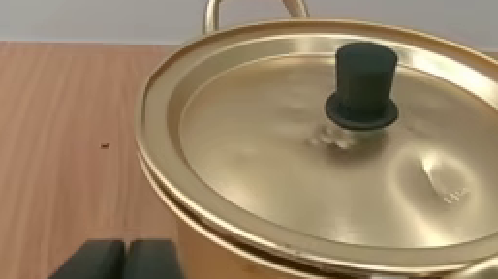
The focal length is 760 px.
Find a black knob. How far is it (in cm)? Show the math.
Pixel: (361, 105)
Opposite edges: (362, 43), (362, 128)
Size in pixels = 128 - 43 = 85 px
Physical size ≈ 3.1 cm
Distance from the camera = focal length · physical size / size in pixels = 760 · 3.1 / 85 = 27.7 cm
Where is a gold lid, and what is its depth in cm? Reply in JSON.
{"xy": [477, 173], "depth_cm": 26.6}
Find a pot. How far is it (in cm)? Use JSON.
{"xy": [371, 185], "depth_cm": 25.5}
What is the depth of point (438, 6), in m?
0.488
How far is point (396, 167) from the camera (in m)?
0.261
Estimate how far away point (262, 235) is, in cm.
23.1
